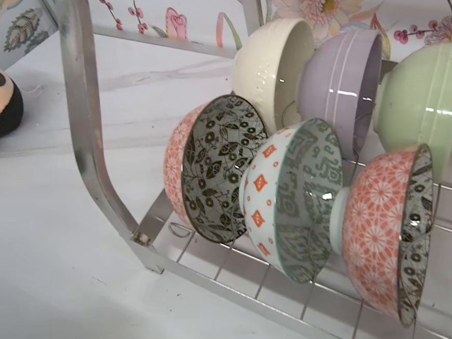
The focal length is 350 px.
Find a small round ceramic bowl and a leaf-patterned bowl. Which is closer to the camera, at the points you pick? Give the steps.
Small round ceramic bowl: at (294, 177), depth ~ 23.2 cm
Leaf-patterned bowl: at (388, 216), depth ~ 20.1 cm
Depths: 20.1 < 23.2
Answer: leaf-patterned bowl
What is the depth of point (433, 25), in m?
0.45
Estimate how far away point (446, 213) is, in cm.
33.9
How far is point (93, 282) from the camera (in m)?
0.34
